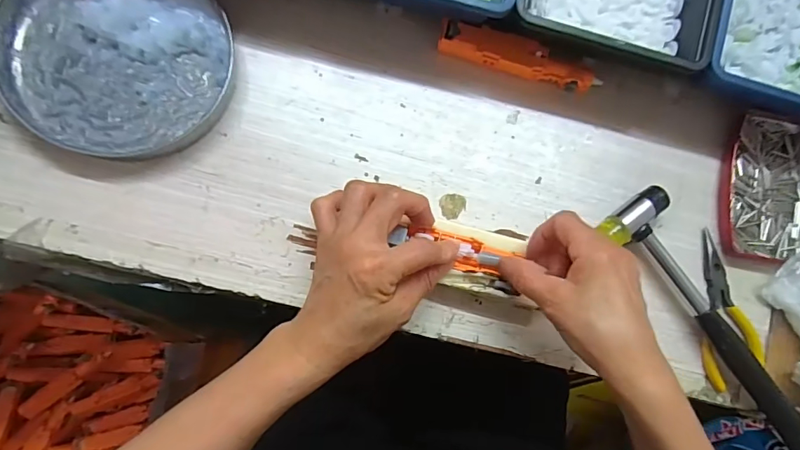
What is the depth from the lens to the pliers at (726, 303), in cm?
36.8
